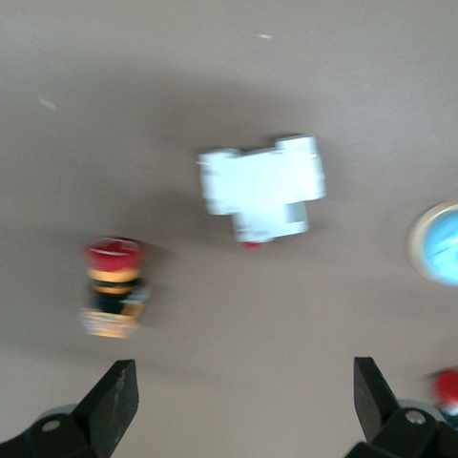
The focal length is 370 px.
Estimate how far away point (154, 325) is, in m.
0.331
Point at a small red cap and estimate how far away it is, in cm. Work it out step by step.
Location: (109, 253)
Opposite edges: (86, 254), (143, 254)
Size in pixels = 143 - 86 = 57 px
Real size ~ 4.2 cm
Depth = focal length * real size / size in pixels = 370 * 4.2 / 57 = 27.3 cm
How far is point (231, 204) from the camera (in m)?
0.262
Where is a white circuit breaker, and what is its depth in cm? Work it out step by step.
Location: (263, 186)
Opposite edges: (257, 150), (273, 238)
Size in pixels = sqrt((273 - 257)**2 + (238 - 150)**2) = 89 px
Real size ~ 6.3 cm
Depth = focal length * real size / size in pixels = 370 * 6.3 / 89 = 26.2 cm
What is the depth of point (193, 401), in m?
0.355
